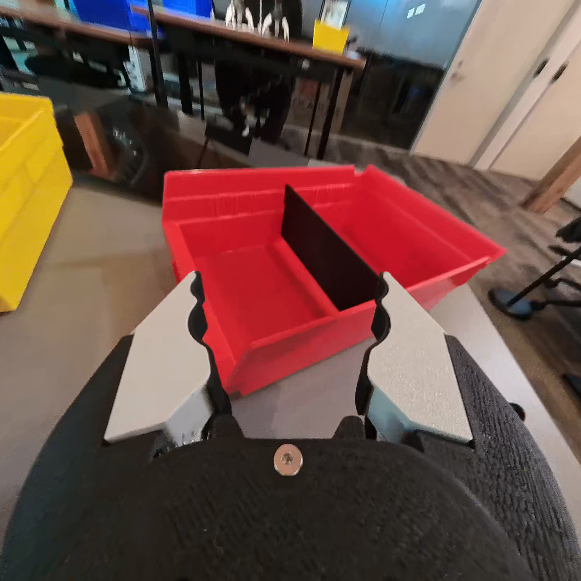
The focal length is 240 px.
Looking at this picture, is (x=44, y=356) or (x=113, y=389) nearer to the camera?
(x=113, y=389)

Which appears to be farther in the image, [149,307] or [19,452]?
[149,307]

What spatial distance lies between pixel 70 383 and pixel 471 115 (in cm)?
463.5

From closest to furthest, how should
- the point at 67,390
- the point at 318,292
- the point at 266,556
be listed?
the point at 266,556 → the point at 67,390 → the point at 318,292

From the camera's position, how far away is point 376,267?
1.189 feet

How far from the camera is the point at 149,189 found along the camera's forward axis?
1.279 feet

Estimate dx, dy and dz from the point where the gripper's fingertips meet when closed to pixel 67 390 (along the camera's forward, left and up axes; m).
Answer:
(0.034, 0.171, -0.090)

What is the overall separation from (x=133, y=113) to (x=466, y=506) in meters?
0.77

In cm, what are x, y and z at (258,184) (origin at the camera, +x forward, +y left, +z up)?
(28.8, 3.8, 12.6)

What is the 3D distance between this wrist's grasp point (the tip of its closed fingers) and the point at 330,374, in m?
0.13

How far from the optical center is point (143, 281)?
0.27 m

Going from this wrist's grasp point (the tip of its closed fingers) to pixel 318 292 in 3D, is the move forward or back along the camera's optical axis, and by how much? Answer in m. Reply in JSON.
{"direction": "forward", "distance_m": 0.150}

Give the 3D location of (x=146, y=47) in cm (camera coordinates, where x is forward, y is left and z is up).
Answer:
(138.8, 82.3, 138.6)

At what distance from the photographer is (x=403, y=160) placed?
3288mm

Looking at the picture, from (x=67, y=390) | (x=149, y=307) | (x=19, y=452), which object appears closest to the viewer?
(x=19, y=452)

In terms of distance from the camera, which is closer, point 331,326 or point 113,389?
point 113,389

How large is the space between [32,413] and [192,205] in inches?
8.51

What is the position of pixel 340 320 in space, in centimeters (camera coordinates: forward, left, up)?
(15.8, -3.2, -2.0)

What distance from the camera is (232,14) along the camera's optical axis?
1437 mm

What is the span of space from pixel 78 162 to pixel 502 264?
2.40 meters

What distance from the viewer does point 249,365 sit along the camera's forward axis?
14.4 cm

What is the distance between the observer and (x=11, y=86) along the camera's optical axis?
521 millimetres

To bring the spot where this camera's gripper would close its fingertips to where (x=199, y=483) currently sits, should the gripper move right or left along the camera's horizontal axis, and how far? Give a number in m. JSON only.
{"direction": "left", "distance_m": 0.017}

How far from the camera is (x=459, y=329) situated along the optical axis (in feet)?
0.99

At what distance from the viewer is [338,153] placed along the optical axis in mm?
3033

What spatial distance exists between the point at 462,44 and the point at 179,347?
14.039 feet

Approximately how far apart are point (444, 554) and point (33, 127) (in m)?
0.44
